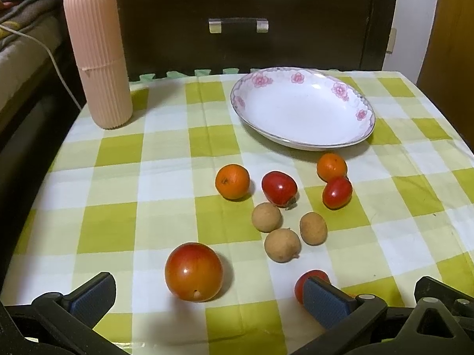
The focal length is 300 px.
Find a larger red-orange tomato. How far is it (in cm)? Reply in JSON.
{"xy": [193, 270], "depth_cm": 19.8}
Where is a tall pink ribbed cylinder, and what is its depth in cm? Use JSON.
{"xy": [90, 5], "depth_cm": 23.0}
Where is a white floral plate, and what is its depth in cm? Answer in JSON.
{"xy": [302, 108], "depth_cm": 36.8}
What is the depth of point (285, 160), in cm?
31.9
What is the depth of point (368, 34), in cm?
38.8
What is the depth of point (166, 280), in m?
0.206
